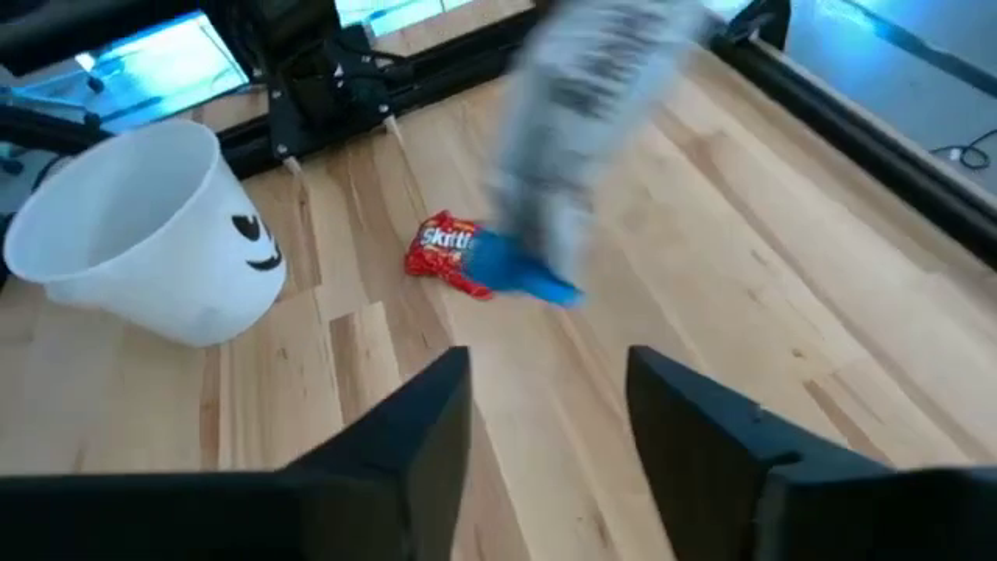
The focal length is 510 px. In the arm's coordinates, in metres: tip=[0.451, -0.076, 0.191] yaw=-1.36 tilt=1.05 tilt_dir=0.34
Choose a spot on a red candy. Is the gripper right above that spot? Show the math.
Red candy: at (433, 257)
Going straight down, the gripper lands at: (611, 551)
Offset right in the picture: about -0.106 m
Offset up in the picture: about 0.200 m
Picture right, in the arm's axes = (cos(yaw), sin(yaw)) = (cos(-1.36), sin(-1.36)) = (0.209, -0.978)
Picture up, in the arm's axes = (-sin(yaw), cos(yaw)) = (0.978, 0.209)
Move = offset right * picture right + offset up * picture up = -0.106 * (0.209, -0.978) + 0.200 * (0.978, 0.209) = (0.173, 0.145) m
Goal = tip + move = (0.451, -0.076) + (0.173, 0.145) = (0.624, 0.069) m
Length of the move = sqrt(0.173^2 + 0.145^2) = 0.226 m
Lined up (within 0.02 m)? 0.226 >= 0.02, so no
